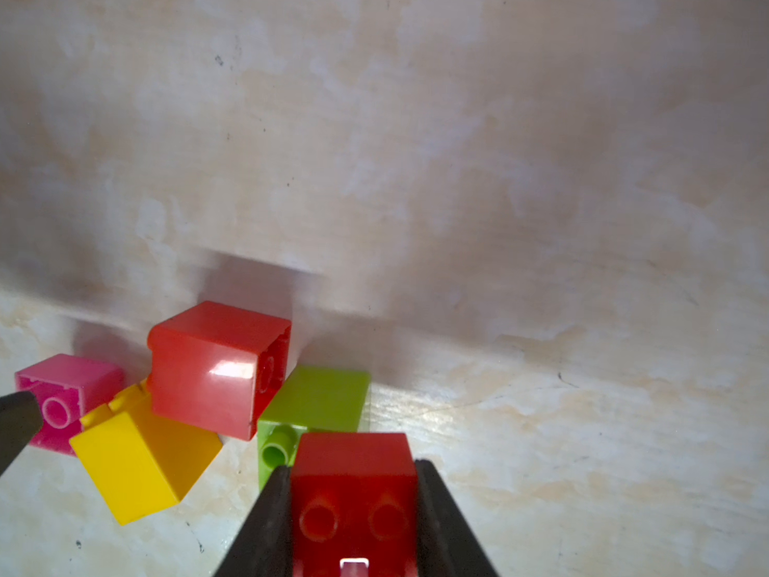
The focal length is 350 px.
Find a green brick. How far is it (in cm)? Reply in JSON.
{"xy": [321, 397], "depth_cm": 12.3}
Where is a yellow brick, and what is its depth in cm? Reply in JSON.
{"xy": [144, 456], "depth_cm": 13.1}
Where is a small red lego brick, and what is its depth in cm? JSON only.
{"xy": [220, 347], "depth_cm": 11.6}
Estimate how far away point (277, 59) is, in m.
0.125
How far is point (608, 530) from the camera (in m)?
0.138
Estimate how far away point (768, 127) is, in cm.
10.5
